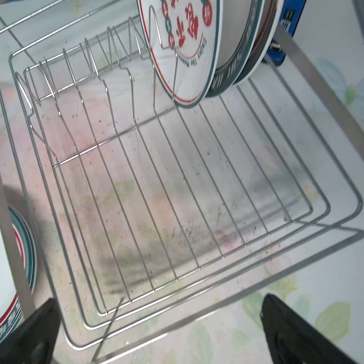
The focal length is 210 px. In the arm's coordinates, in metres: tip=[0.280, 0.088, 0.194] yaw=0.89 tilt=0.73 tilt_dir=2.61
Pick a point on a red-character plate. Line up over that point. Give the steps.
Red-character plate: at (184, 46)
Where the gripper would land: (173, 267)
Offset right in the image ≈ 0.022 m
Offset up in the image ≈ 0.239 m
Image right, in the arm's axes = (cos(yaw), sin(yaw)) = (cos(0.89), sin(0.89)) = (0.629, 0.777)
Image up, in the arm's axes = (-sin(yaw), cos(yaw)) = (-0.777, 0.629)
Move = offset right * image right + offset up * image up = 0.022 * (0.629, 0.777) + 0.239 * (-0.777, 0.629) = (-0.172, 0.167) m
Target = tip + move = (0.280, 0.088) + (-0.172, 0.167) = (0.108, 0.255) m
Distance to move = sqrt((-0.172)^2 + 0.167^2) = 0.240 m
Lined up before the move (within 0.02 m)? 0.240 >= 0.02, so no
